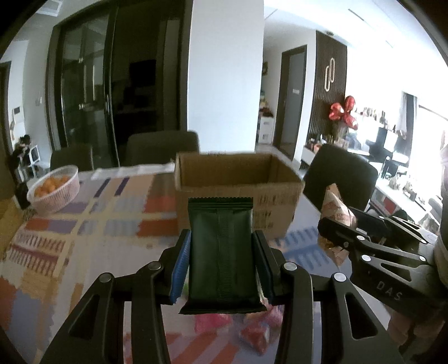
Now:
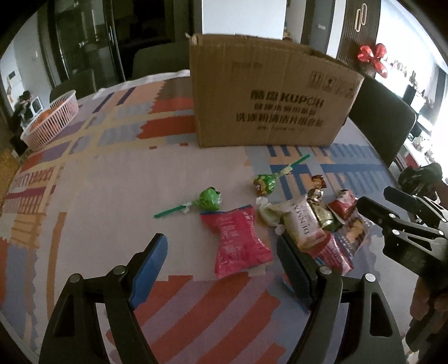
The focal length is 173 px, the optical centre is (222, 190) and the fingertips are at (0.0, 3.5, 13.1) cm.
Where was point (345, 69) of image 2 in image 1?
[286, 187]
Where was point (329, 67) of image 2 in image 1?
[272, 190]
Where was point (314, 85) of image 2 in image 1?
[262, 203]
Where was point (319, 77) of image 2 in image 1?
[265, 198]
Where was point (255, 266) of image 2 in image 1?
[221, 327]
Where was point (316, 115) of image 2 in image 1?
[267, 221]
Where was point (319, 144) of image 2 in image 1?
[274, 237]
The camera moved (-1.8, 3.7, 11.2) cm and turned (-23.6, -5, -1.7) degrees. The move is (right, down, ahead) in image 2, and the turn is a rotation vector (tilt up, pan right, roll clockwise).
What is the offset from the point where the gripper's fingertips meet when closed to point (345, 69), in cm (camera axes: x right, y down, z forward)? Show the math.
In image 1: (286, 187)
Lens distortion: too large to triangulate
Estimated depth ~ 13.2 cm
Right of the camera ~ 15.4 cm
Down from the camera ~ -15.1 cm
From the fingertips = (right, down, depth) - fingertips = (15.4, -15.1, 13.2) - (0.0, 3.5, 13.1) = (15.4, -18.6, 0.1) cm
Between the fingers? no
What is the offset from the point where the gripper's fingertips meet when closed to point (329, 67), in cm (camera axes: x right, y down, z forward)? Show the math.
In image 1: (272, 190)
Lens distortion: too large to triangulate
Estimated depth ~ 13.5 cm
Right of the camera ~ 12.8 cm
Down from the camera ~ -14.7 cm
From the fingertips = (right, down, depth) - fingertips = (12.8, -14.7, 13.5) - (0.0, 3.5, 13.1) = (12.8, -18.2, 0.4) cm
Between the fingers? no
